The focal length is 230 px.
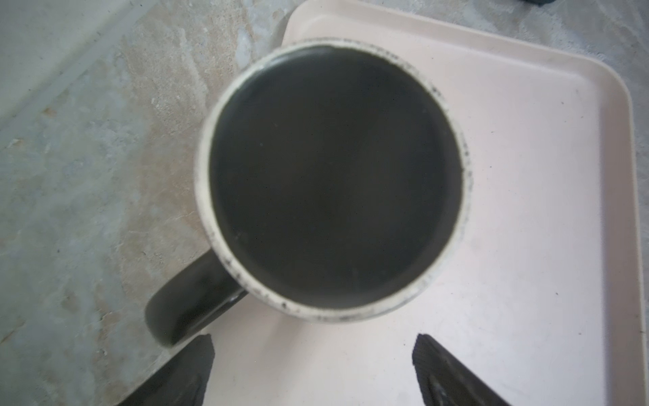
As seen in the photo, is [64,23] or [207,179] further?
[64,23]

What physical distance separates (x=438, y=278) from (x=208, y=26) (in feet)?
0.848

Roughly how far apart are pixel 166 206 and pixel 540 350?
27.2 centimetres

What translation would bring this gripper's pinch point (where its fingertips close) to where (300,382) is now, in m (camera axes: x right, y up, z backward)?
(-0.007, -0.045, -0.047)

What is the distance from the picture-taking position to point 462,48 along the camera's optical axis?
0.618ft

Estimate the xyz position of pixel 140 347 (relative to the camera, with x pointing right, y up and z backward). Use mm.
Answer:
(-110, -77, -144)

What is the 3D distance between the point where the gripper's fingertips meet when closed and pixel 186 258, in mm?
108

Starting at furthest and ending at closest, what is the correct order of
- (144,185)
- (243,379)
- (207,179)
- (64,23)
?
(64,23) → (144,185) → (243,379) → (207,179)

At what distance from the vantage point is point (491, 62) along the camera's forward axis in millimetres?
188

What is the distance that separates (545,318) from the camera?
0.155m

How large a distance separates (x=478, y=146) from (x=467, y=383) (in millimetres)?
167

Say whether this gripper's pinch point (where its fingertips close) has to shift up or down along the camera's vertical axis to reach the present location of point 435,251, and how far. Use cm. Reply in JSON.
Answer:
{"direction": "up", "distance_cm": 4.2}

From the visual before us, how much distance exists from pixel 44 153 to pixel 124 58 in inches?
3.50

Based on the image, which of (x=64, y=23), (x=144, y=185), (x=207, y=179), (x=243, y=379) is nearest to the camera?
(x=207, y=179)

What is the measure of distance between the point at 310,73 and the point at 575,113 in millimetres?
243

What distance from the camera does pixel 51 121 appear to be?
169mm

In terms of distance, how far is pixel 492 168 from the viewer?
0.172 meters

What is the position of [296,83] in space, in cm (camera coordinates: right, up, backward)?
(-0.5, 3.9, -7.1)

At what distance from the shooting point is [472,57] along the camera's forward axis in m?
0.188

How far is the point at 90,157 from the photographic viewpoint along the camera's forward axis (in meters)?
0.165

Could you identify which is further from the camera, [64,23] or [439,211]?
[64,23]

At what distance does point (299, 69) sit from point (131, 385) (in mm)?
191

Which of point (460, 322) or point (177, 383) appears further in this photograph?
point (460, 322)

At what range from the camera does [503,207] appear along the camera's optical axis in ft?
0.549

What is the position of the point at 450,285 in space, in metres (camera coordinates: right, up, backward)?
(0.094, -0.045, -0.156)

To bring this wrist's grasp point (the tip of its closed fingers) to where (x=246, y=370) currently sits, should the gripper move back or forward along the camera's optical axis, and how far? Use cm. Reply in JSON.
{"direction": "forward", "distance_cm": 4.7}

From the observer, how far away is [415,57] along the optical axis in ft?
0.611
